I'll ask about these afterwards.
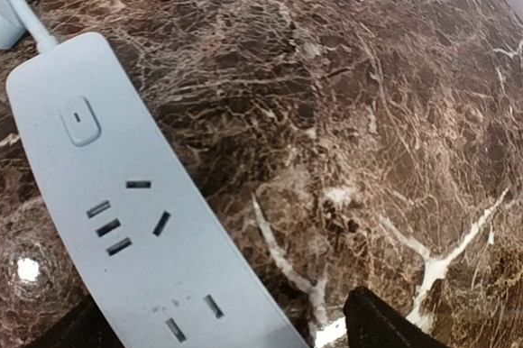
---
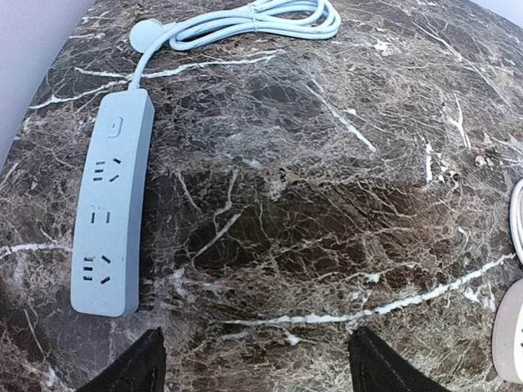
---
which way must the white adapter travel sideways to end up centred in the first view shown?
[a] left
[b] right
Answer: [b]
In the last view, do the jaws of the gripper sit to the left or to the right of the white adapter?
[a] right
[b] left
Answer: [a]
